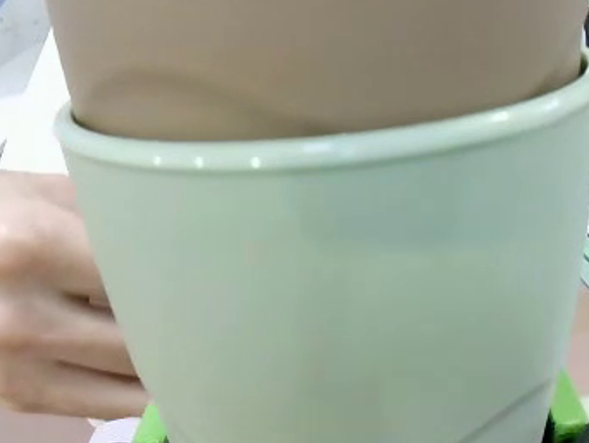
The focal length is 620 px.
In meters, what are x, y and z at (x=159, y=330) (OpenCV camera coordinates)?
(-0.016, 0.013, 0.074)

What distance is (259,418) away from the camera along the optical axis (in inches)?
2.93

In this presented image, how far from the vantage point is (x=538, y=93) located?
0.063 m

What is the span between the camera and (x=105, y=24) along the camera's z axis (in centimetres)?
6.0

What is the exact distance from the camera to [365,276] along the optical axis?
62 millimetres

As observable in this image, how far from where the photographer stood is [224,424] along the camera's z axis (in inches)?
3.06

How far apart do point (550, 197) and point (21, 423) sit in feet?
1.504

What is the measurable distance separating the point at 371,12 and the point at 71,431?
0.434 meters

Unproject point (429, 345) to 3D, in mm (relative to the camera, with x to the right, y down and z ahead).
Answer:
(15, 14, 68)

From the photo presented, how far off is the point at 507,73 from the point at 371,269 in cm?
2.4

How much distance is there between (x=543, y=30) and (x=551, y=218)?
2.1cm

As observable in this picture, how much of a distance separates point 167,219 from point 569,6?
0.049 m

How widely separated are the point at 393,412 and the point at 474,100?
0.123 ft

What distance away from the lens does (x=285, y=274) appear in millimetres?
63

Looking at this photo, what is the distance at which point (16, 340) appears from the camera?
0.173 m

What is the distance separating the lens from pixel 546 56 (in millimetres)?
61

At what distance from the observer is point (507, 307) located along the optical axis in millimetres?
69

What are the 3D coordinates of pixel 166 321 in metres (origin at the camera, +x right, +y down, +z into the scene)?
(-0.015, 0.012, 0.072)
